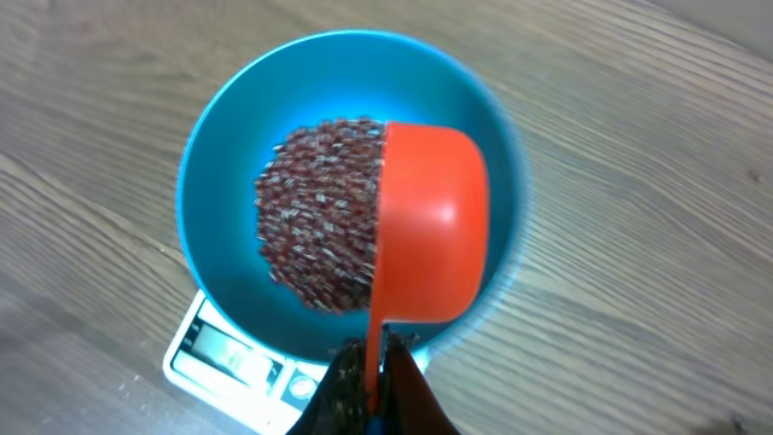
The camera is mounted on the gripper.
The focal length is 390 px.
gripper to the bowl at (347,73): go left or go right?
left
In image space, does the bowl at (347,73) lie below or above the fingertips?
above
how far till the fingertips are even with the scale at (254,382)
approx. 4.3 inches
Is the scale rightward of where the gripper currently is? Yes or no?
no
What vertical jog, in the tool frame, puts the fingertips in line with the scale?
down 5.1 inches
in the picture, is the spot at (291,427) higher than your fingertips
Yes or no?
no
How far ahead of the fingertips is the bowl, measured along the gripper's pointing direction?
approx. 6.5 inches
